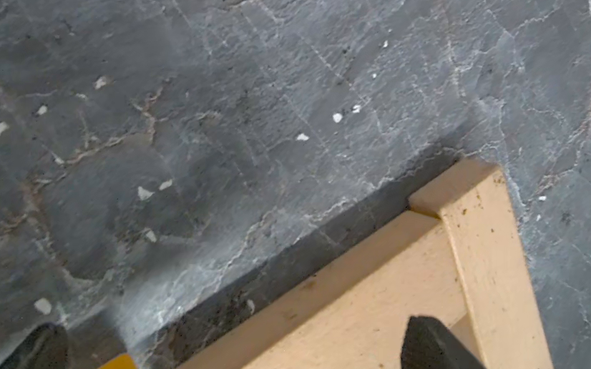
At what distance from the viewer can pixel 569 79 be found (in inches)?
7.97

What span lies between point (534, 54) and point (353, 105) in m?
0.09

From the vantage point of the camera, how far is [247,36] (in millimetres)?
124

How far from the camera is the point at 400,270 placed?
0.472ft

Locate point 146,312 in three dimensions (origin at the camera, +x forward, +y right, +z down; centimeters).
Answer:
(12.1, -3.7, 2.8)

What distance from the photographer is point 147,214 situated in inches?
4.62

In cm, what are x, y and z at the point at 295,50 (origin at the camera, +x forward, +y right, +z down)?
(13.3, 0.0, -3.6)

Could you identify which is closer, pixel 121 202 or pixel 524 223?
pixel 121 202

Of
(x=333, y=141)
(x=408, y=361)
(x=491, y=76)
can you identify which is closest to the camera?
(x=408, y=361)

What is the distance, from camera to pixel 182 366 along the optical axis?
12.6 cm

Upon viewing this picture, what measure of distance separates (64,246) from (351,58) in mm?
92

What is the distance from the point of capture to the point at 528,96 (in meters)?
0.19

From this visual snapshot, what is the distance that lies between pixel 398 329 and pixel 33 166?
10.4 cm

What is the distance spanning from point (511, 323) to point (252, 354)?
9.3 centimetres

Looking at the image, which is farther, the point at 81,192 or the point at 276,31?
the point at 276,31

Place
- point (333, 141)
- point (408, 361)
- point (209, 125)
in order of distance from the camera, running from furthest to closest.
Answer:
point (333, 141), point (209, 125), point (408, 361)

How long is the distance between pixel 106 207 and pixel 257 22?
0.06 m

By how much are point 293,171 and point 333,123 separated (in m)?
0.02

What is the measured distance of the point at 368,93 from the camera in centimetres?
14.9

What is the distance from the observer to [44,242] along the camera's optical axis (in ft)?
0.35

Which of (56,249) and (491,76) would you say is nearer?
(56,249)

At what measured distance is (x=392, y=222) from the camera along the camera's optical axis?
0.511ft

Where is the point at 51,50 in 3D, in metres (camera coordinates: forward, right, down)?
(0.099, -0.055, -0.028)
